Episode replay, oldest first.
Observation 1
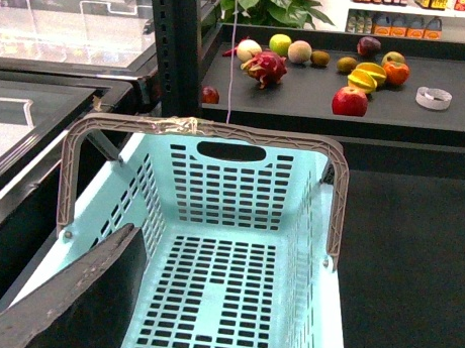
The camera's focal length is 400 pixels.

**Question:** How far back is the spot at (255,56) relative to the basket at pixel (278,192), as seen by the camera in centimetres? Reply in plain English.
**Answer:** The spot at (255,56) is more remote from the camera than the basket at pixel (278,192) by 57.8 cm.

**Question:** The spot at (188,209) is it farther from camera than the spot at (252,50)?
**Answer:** nope

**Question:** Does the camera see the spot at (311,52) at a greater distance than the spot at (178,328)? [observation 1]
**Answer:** yep

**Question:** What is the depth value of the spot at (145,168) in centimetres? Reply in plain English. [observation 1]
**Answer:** The distance from the camera to the spot at (145,168) is 60.9 cm.

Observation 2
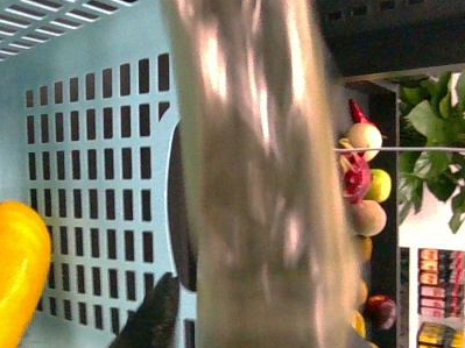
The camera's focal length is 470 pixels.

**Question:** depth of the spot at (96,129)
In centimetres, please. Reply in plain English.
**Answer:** The distance from the camera to the spot at (96,129) comes out to 31.1 cm.

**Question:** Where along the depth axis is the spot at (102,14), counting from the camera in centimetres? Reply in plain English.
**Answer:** From where the picture was taken, the spot at (102,14) is about 27.5 cm away.

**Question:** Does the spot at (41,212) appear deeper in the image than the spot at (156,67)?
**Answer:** yep

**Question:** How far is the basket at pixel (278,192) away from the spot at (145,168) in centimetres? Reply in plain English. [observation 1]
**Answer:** Straight-line distance, the basket at pixel (278,192) to the spot at (145,168): 21.2 cm.

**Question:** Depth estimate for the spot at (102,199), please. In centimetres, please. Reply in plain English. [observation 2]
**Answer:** From where the picture was taken, the spot at (102,199) is about 31.2 cm away.

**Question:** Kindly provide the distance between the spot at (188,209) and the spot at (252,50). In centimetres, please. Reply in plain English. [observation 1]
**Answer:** As the crow flies, the spot at (188,209) to the spot at (252,50) is 81.0 cm.

